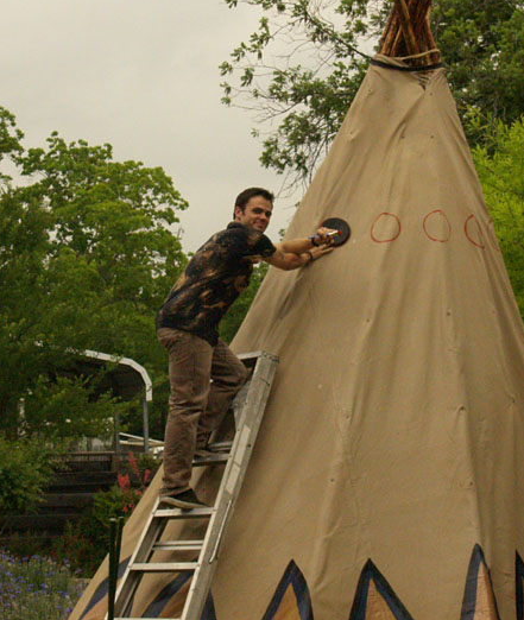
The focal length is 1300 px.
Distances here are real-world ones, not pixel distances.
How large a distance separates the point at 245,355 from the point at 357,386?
0.62m

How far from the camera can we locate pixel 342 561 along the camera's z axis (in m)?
6.05

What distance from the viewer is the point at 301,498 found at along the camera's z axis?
6253mm

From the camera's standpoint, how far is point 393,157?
23.3ft

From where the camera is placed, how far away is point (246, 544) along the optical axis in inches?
244

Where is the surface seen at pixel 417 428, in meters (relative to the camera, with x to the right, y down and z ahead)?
(0.75, 0.57, 6.37)

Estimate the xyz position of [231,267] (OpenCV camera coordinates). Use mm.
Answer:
(-153, -209, 6425)

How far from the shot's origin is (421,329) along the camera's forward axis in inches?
260

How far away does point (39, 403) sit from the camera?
1810 cm

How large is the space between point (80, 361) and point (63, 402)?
305 cm

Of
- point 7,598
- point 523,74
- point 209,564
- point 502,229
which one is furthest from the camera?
point 523,74

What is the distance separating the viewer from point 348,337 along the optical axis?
6623 millimetres

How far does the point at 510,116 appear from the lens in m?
17.8

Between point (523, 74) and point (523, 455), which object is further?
point (523, 74)

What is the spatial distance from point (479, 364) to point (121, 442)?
20463 mm

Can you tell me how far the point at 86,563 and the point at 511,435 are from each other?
1010cm

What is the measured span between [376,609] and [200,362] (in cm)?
142

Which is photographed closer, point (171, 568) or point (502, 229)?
point (171, 568)

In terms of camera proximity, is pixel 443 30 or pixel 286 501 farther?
pixel 443 30

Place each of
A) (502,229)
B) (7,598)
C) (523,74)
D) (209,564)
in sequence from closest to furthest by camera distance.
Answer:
1. (209,564)
2. (502,229)
3. (7,598)
4. (523,74)

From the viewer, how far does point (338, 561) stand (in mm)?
6042

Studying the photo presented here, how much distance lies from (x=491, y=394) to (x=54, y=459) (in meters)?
11.6

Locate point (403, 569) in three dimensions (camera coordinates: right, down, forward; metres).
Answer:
(0.65, 1.19, 6.04)
